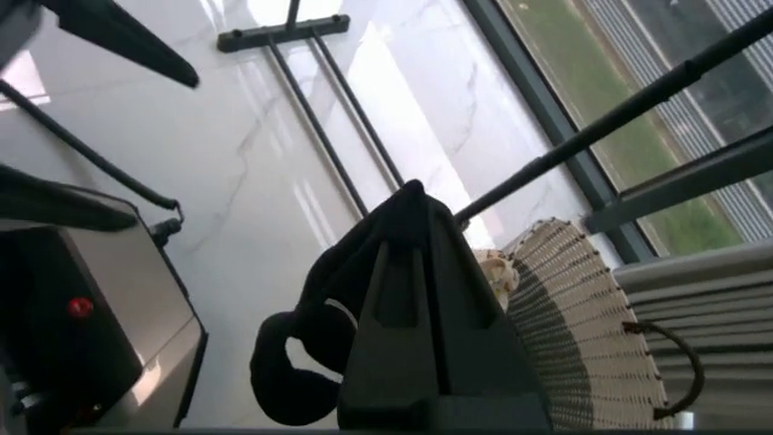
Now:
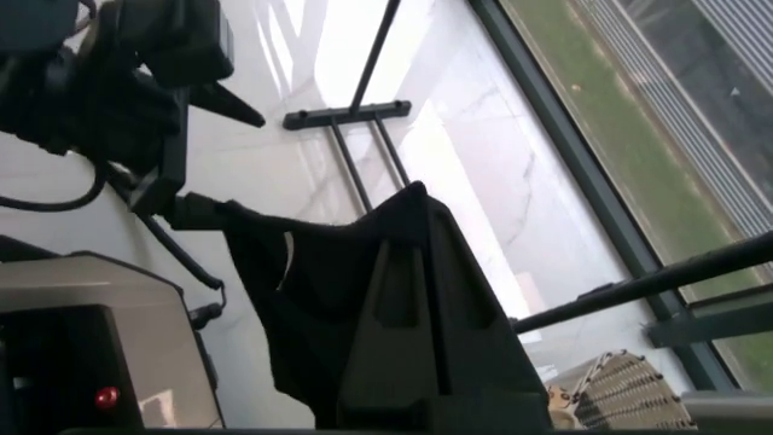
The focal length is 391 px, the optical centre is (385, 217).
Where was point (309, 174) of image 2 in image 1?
[252, 97]
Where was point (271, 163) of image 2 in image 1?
[210, 88]
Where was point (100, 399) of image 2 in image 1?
[73, 308]
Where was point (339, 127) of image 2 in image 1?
[278, 46]
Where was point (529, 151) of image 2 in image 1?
[471, 61]
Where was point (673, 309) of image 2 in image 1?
[606, 199]
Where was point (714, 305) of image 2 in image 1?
[639, 188]
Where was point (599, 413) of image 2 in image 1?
[537, 280]
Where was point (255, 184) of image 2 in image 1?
[196, 110]
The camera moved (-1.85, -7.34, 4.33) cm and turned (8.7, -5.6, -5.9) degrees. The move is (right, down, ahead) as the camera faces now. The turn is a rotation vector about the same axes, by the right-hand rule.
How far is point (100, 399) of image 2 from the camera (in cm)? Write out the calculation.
Same point in image 1: (73, 308)
Lens distortion: too large to triangulate
Estimated depth ≈ 50.8 cm
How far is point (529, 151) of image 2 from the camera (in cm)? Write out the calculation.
Same point in image 1: (471, 61)
Lens distortion: small
Without the rotation = (471, 61) rotated by (-8.7, 5.6, 5.9) degrees = (520, 134)
Parallax in y = 134 - 151 = -17 px
Pixels from centre = 134 - 217 = -83 px
Depth = (focal length × move down - pixels from centre × move ahead) / parallax = (391 × (-7.34) - (-83) × 4.33) / (-17) = (-2869.94 - (-359.39)) / (-17) = -2510.55 / (-17) = 147.7 cm
